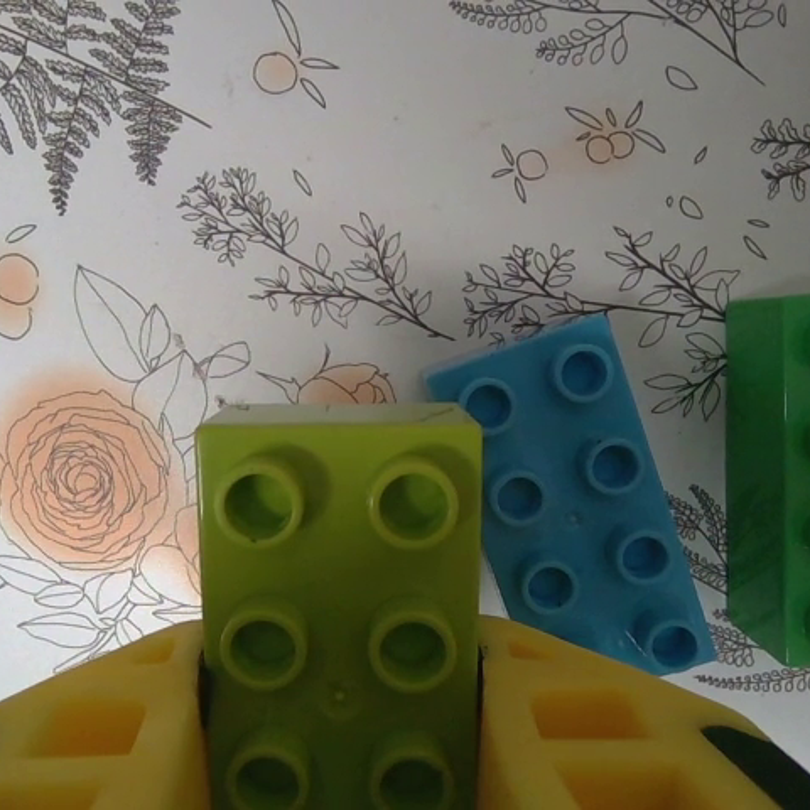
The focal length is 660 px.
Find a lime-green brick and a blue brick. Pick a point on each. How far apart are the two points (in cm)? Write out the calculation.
Lime-green brick: pixel (338, 532), depth ≈ 7.2 cm
Blue brick: pixel (583, 549), depth ≈ 11.0 cm
Gap in the image plane ≈ 4.3 cm
Depth gap = 11.0 - 7.2 = 3.8 cm
Distance = √(gap in the image plane² + depth gap²) = √(4.3² + 3.8²) = 5.7 cm
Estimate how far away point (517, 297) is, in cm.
12.7
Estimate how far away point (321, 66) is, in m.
0.13
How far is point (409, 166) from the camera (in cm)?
12.6
